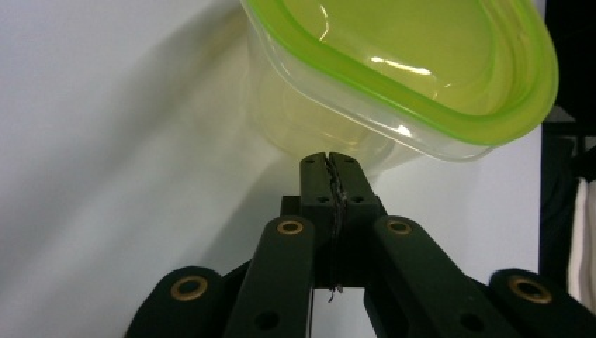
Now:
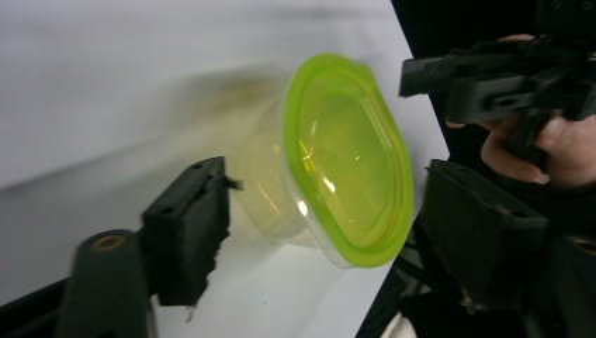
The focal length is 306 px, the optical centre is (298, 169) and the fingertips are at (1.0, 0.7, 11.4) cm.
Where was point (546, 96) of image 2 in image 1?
out of view
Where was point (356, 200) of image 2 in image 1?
[437, 55]
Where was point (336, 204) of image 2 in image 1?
[410, 74]
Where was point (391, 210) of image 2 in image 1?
[505, 39]
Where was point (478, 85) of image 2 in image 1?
out of view
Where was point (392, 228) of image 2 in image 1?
[524, 63]
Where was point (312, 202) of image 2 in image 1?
[372, 92]
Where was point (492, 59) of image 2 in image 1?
out of view
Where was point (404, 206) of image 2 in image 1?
[523, 22]
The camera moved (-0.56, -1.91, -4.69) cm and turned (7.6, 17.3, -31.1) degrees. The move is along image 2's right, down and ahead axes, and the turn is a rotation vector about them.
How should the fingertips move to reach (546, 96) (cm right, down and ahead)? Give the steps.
In image 1: out of view, so can't triangulate
Estimated depth ≈ 16.7 cm
Right of the camera ≈ 13.7 cm
Down from the camera ≈ -4.0 cm
From the fingertips = (right, down, depth) - fingertips = (13.7, -4.0, 16.7) - (1.0, 0.7, 11.4) = (12.7, -4.7, 5.3) cm
Is that point where the fingertips would close? no
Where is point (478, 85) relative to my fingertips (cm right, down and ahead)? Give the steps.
In image 1: out of view, so can't triangulate
Estimated depth ≈ 16.1 cm
Right of the camera ≈ 9.6 cm
Down from the camera ≈ -4.5 cm
From the fingertips = (right, down, depth) - fingertips = (9.6, -4.5, 16.1) - (1.0, 0.7, 11.4) = (8.6, -5.2, 4.7) cm
Is that point where the fingertips would close? no
